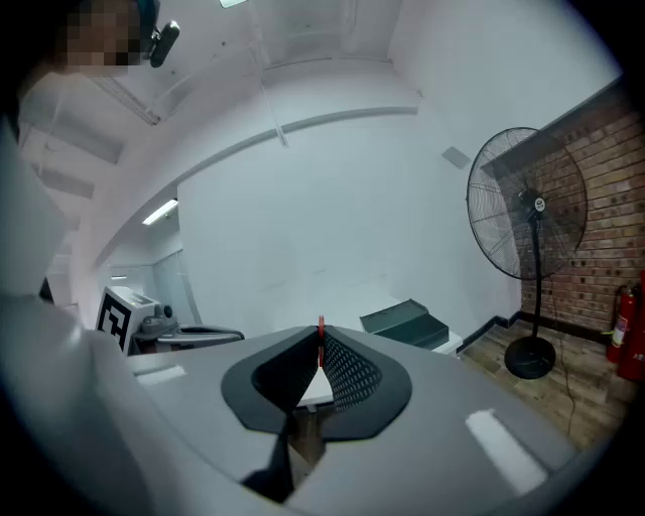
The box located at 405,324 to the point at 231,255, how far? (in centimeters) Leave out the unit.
109.7
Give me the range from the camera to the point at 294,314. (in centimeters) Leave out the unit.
95.0
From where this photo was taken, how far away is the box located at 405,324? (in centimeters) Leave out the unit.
47.5
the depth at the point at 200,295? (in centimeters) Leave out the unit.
97.4
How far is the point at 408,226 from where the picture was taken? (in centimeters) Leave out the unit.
95.4
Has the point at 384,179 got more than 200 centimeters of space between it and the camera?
no
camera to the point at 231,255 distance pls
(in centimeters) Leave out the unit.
98.0
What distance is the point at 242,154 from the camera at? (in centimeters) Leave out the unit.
101.2
